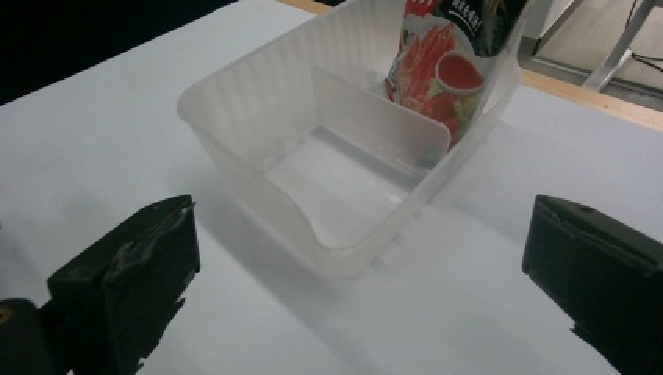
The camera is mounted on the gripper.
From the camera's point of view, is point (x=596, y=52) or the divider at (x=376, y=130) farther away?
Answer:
Point (x=596, y=52) sits farther back.
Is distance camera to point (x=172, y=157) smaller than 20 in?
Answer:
yes
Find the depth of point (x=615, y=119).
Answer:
That's 11.6 in.
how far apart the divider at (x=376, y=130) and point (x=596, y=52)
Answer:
Somewhere around 67.9 in.
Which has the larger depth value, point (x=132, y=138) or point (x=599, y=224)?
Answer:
Point (x=132, y=138) is the farther one.
